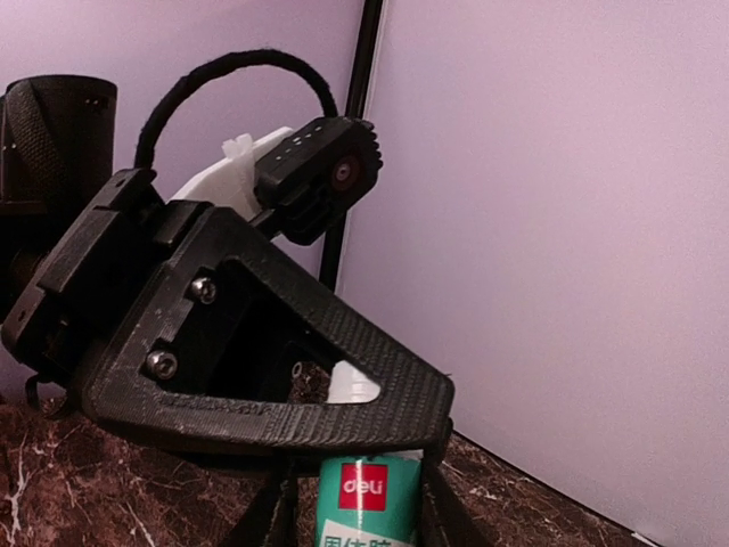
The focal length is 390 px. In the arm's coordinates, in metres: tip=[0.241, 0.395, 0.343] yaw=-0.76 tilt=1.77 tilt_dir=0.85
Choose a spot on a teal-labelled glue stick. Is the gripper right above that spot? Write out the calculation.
Teal-labelled glue stick: at (368, 506)
Where the gripper would land: (355, 472)
Error right in the image ≈ 0.001 m
Error up in the image ≈ -0.018 m
Image right, in the arm's axes = (cos(yaw), sin(yaw)) = (cos(-0.76), sin(-0.76)) = (0.725, -0.689)
Image up, in the arm's axes = (-sin(yaw), cos(yaw)) = (0.689, 0.725)
Move = error right × image right + error up × image up = 0.001 × (0.725, -0.689) + (-0.018) × (0.689, 0.725) = (-0.012, -0.014) m
Target = tip + move = (0.241, 0.395) + (-0.012, -0.014) = (0.229, 0.381) m
Distance to move = √((-0.012)² + (-0.014)²) = 0.018 m
Lined up (within 0.02 m)? 0.018 < 0.02, so yes
